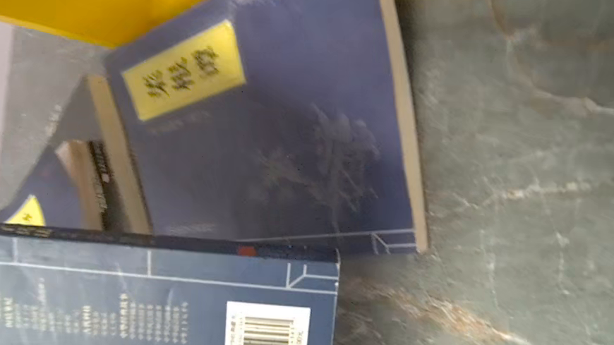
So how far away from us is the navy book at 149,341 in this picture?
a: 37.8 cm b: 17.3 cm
b
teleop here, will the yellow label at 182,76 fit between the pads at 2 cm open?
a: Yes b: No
b
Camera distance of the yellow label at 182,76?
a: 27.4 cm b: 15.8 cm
a
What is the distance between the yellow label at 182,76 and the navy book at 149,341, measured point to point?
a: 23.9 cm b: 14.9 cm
b
